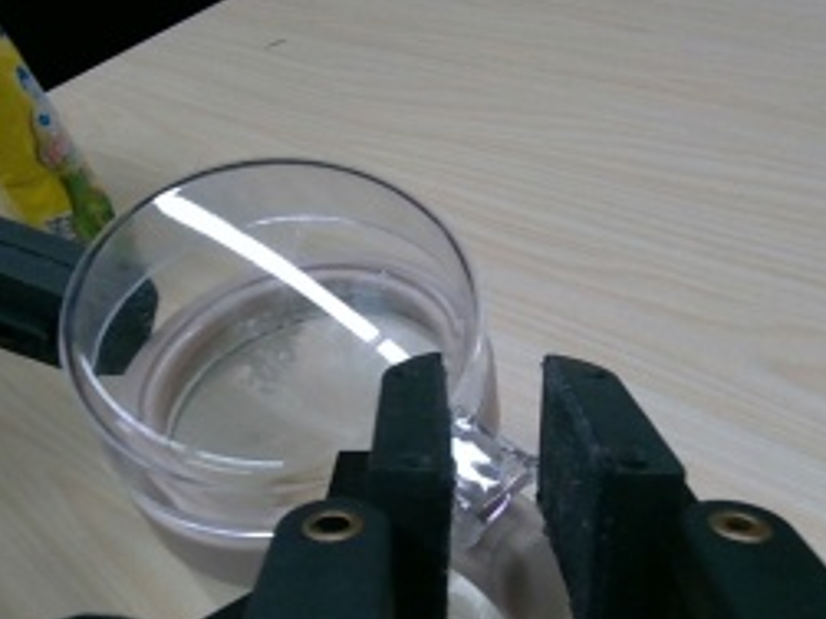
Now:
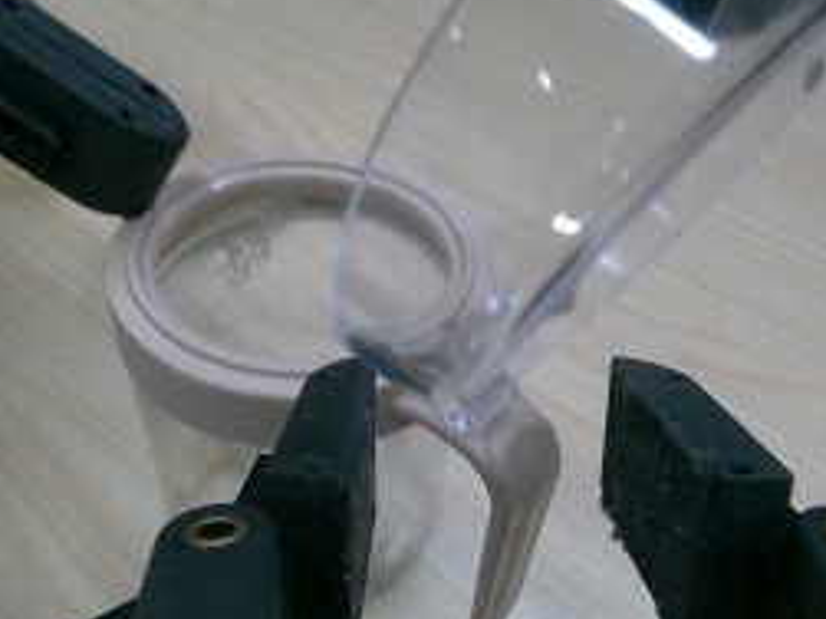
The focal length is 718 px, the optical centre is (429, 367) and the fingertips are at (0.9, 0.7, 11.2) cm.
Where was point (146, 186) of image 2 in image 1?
[125, 349]
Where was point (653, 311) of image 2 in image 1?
[728, 314]
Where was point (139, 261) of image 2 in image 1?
[141, 407]
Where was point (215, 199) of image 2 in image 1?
[210, 329]
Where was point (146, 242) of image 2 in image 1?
[147, 387]
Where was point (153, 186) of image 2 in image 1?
[133, 345]
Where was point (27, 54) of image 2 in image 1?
[6, 268]
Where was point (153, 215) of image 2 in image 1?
[152, 361]
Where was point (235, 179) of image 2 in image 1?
[237, 302]
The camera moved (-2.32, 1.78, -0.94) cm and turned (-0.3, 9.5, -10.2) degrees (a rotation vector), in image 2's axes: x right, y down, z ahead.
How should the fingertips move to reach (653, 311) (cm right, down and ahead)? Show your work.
Same point in image 1: (728, 314)
Lens distortion: small
With the camera's turn undone = (728, 314) rotated by (0.3, -9.5, 10.2) degrees = (601, 354)
Shift in x = 601 − 653 = -52 px
Pixels from centre = 601 − 429 = 172 px
Depth = (focal length × move right − pixels from centre × move ahead) ÷ shift = (718 × (-2.32) − 172 × (-0.94)) ÷ (-52) = (-1665.76 − (-161.68)) ÷ (-52) = -1504.08 ÷ (-52) = 28.9 cm
Right of the camera = (x − centre x) × depth ÷ focal length = (653 − 429) × 28.9 ÷ 718 = 9.0 cm
Down from the camera = (y − centre y) × depth ÷ focal length = (311 − 367) × 28.9 ÷ 718 = -2.3 cm
Offset = (right, down, depth) − fingertips = (9.0, -2.3, 28.9) − (0.9, 0.7, 11.2) = (8.1, -3.0, 17.7) cm
Is that point where the fingertips would close? no
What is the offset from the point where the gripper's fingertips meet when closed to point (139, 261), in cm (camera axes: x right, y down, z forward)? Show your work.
Same point in image 1: (141, 407)
Lens distortion: small
With the camera's turn undone = (141, 407) rotated by (0.3, -9.5, 10.2) degrees = (-10, 339)
Shift in x = -10 − 139 = -149 px
Pixels from centre = -10 − 429 = -439 px
Depth = (focal length × move right − pixels from centre × move ahead) ÷ shift = (718 × (-2.32) − (-439) × (-0.94)) ÷ (-149) = (-1665.76 − 412.66) ÷ (-149) = -2078.42 ÷ (-149) = 13.9 cm
Right of the camera = (x − centre x) × depth ÷ focal length = (139 − 429) × 13.9 ÷ 718 = -5.6 cm
Down from the camera = (y − centre y) × depth ÷ focal length = (261 − 367) × 13.9 ÷ 718 = -2.1 cm
Offset = (right, down, depth) − fingertips = (-5.6, -2.1, 13.9) − (0.9, 0.7, 11.2) = (-6.5, -2.8, 2.7) cm
Is that point where the fingertips would close? no
